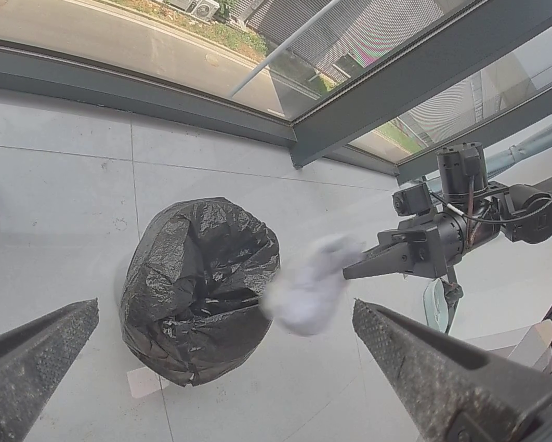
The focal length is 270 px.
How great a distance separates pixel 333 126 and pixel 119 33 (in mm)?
746

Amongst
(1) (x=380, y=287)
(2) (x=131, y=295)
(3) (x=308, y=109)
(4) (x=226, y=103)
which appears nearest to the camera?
(2) (x=131, y=295)

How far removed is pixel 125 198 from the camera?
519mm

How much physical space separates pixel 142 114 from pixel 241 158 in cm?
34.5

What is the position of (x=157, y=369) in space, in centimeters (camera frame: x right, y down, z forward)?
(-15.0, 20.9, 32.9)

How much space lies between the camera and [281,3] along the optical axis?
47.8cm

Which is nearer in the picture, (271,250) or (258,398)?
(271,250)

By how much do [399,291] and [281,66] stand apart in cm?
142.7

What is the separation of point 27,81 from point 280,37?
605mm

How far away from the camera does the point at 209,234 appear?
38.5 centimetres

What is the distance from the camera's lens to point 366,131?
2.946ft

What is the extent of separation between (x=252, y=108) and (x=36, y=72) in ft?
2.18

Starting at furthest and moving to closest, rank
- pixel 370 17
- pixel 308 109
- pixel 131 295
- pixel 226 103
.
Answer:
pixel 308 109
pixel 226 103
pixel 370 17
pixel 131 295

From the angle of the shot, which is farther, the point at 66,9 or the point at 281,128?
the point at 281,128

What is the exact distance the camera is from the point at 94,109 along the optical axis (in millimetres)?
499

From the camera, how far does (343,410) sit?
0.91 metres

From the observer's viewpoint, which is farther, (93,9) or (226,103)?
(226,103)

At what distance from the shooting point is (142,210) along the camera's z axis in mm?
545

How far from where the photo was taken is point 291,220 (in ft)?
3.10

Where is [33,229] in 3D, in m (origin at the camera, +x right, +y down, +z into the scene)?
(-0.425, 0.032, 0.362)

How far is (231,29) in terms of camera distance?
0.51 m

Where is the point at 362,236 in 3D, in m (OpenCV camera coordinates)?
(0.432, 0.081, 1.367)

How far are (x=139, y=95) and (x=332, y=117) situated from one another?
664mm
